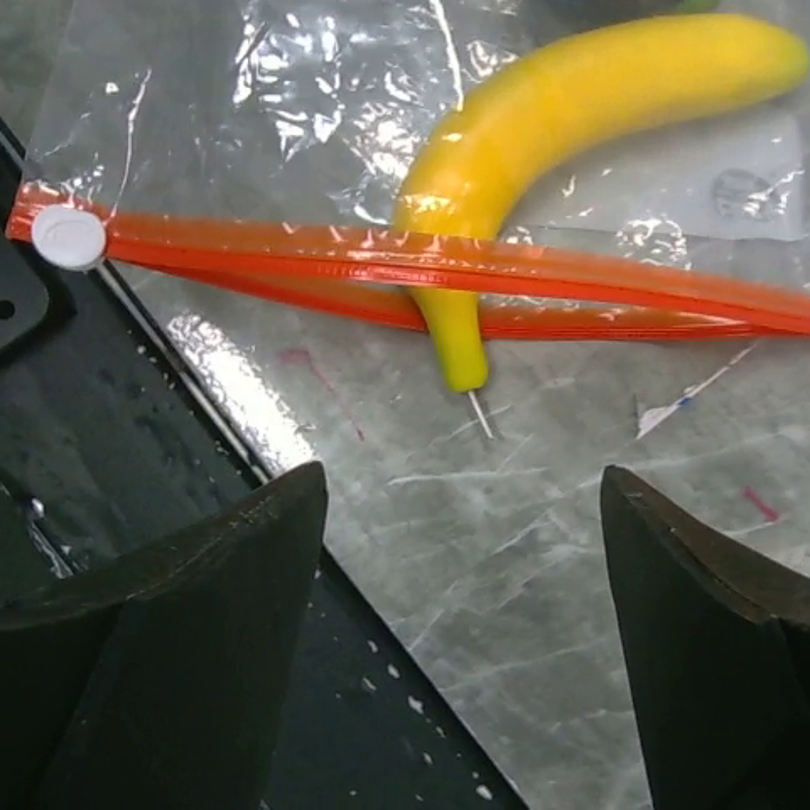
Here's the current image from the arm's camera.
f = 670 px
1. Is the white slider neither left of the centre nor in the exact middle of the photo?
no
2. If a cursor moved straight across the picture from right to left, would it pass the white slider before the orange-red zip strip?
no
